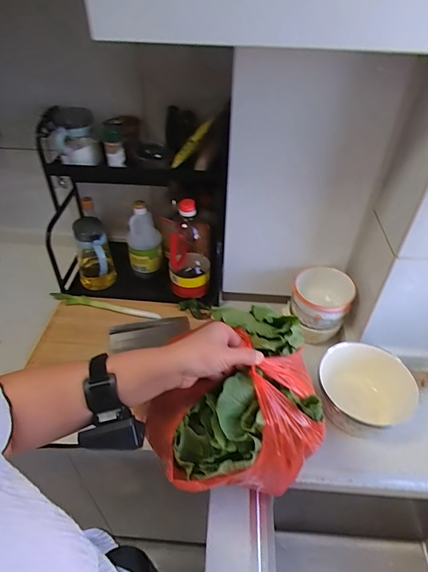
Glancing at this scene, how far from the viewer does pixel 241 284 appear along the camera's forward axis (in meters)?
0.955

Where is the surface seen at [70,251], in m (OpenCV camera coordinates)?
(-0.414, -0.099, 1.091)

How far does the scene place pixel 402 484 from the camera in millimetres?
660

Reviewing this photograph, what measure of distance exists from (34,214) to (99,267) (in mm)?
287

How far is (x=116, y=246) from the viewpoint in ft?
3.498

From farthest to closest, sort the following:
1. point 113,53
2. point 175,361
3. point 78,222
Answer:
point 78,222 > point 113,53 > point 175,361

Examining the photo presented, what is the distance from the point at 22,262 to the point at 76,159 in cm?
44.1

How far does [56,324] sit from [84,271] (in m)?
0.164

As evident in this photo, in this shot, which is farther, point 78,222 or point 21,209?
point 21,209

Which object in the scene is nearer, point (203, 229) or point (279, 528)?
point (279, 528)

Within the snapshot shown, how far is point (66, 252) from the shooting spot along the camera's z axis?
1.089 metres

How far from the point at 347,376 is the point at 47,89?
3.306 ft

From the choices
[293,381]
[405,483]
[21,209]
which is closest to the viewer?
[293,381]

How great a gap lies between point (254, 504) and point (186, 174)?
65.3 centimetres

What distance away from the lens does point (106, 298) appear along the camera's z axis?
3.077 feet

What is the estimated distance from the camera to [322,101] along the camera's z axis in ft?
2.236

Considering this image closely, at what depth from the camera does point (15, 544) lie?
0.774 ft

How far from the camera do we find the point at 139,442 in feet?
1.383

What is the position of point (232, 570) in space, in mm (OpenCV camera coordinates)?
(28, 425, 567)

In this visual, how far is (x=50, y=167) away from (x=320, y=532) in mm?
933

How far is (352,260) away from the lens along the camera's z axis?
0.836 meters

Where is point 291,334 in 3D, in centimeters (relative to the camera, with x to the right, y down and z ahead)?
(10.6, 6.6, 51.7)

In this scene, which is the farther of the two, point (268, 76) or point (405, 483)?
point (405, 483)
